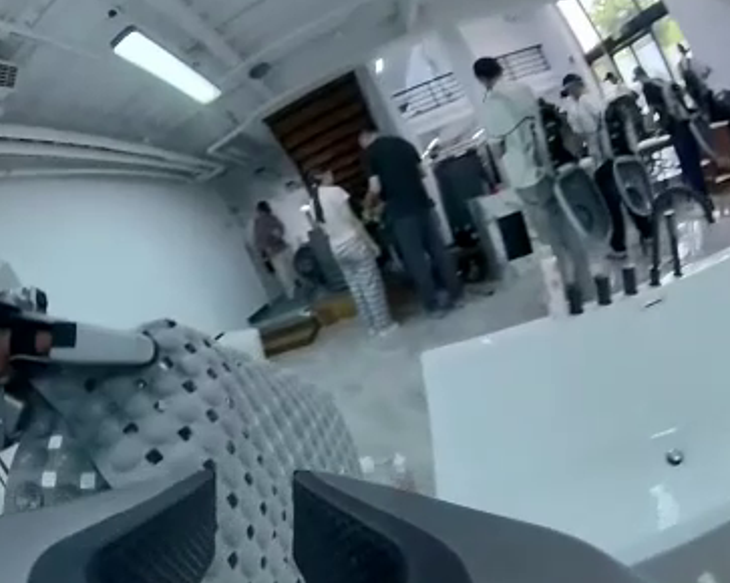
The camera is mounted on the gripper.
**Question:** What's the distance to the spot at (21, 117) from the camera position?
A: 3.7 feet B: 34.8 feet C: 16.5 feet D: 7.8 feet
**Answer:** A

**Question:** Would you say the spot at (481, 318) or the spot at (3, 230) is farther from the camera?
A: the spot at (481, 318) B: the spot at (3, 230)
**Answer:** A

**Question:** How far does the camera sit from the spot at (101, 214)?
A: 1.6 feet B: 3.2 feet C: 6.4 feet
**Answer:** C

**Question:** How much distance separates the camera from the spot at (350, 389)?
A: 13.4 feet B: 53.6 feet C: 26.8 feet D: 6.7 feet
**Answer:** D

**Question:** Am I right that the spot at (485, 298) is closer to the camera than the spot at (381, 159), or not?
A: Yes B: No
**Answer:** B

